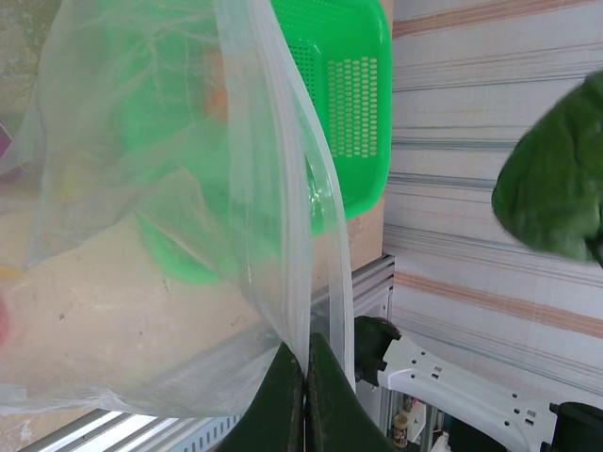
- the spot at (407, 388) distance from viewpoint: 18.6 in
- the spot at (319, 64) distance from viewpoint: 20.4 in
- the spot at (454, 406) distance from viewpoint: 17.2 in
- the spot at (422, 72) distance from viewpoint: 28.2 in
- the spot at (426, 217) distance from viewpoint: 30.2 in
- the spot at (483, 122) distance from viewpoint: 26.2 in
